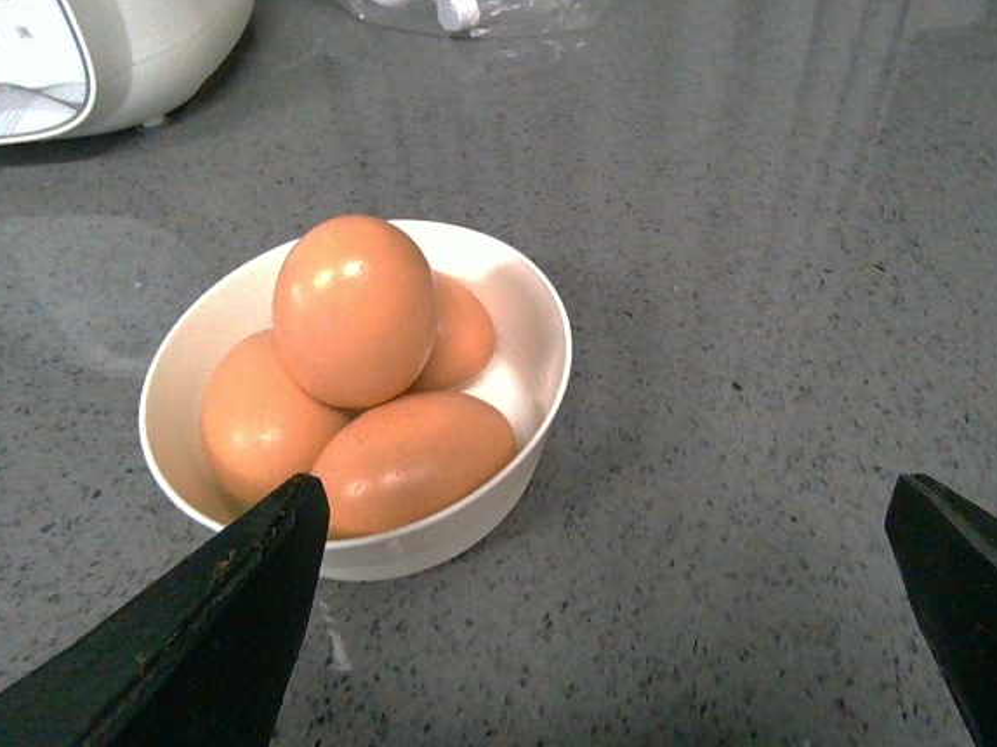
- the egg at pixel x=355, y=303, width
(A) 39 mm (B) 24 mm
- A
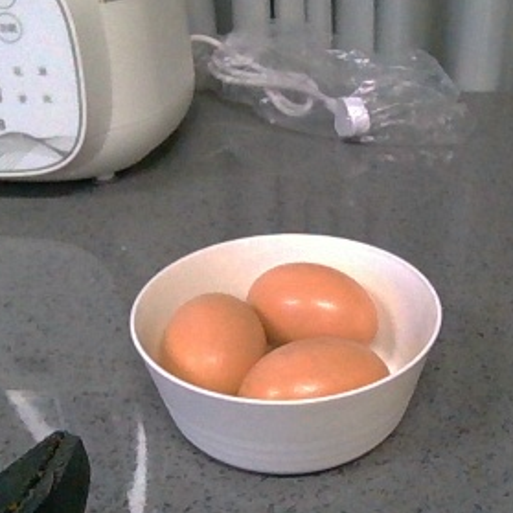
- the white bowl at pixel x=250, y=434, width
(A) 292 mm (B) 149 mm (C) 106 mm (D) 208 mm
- C
